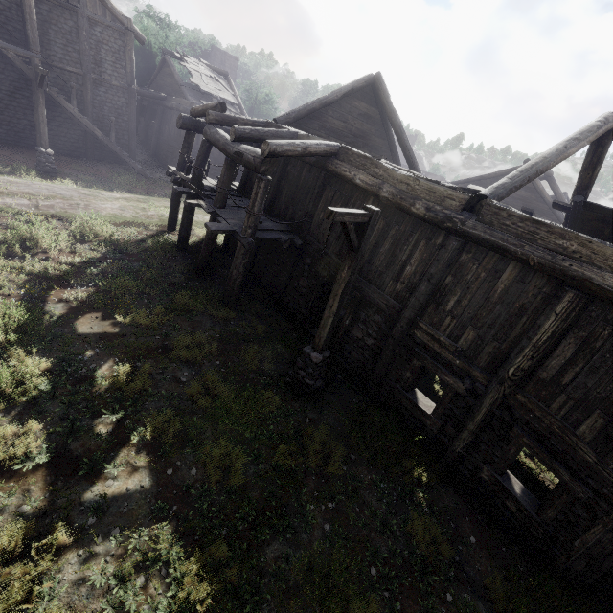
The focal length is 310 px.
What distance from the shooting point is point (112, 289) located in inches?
369

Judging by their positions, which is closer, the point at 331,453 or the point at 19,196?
the point at 331,453

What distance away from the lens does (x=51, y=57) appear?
56.1ft

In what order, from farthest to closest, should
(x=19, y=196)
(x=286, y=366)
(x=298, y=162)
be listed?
(x=19, y=196) > (x=298, y=162) > (x=286, y=366)

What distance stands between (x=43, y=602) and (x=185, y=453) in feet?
7.91

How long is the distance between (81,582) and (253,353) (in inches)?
209

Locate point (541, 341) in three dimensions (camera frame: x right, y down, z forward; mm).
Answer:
(4303, 640, 5609)

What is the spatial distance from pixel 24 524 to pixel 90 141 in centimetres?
2330

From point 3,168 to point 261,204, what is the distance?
48.7 feet

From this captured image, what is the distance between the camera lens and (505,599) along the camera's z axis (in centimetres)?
513

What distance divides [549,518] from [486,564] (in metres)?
1.48

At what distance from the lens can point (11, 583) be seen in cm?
356

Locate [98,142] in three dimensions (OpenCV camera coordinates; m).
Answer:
(-13.82, -10.89, 20.33)

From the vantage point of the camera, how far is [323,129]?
13883mm

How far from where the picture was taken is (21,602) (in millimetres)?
3570

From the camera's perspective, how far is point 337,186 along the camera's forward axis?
30.7 feet

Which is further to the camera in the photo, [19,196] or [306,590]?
[19,196]

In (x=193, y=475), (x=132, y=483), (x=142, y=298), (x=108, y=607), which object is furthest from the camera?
(x=142, y=298)

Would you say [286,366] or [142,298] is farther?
[142,298]

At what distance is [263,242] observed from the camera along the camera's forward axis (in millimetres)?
12500

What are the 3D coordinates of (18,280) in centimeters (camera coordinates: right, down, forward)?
(-800, -73, 852)

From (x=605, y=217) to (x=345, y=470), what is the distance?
12.0 metres

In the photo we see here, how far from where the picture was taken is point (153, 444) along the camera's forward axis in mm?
5668
